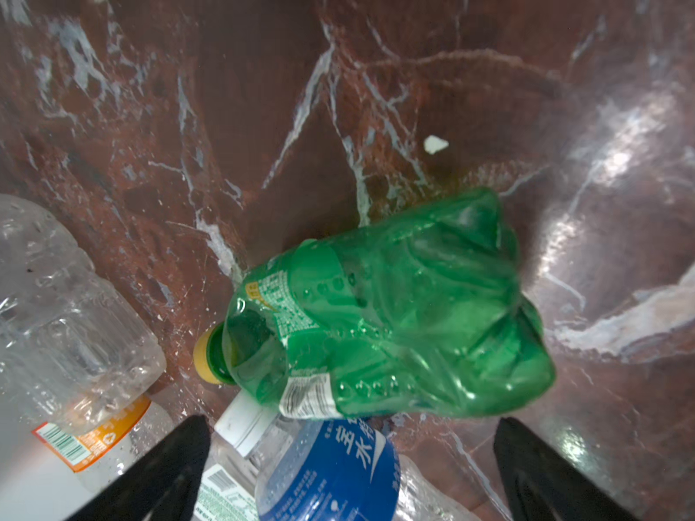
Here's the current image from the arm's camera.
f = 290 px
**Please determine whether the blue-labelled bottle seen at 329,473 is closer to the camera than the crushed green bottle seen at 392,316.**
no

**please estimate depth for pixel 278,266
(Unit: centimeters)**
about 11.3 cm

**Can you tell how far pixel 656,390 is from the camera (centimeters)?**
about 11.2 cm

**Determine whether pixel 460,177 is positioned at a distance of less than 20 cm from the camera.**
yes

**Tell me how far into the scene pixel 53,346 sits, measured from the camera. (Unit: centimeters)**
about 15.5 cm

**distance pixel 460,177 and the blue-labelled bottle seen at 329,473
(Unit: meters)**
about 0.130 m

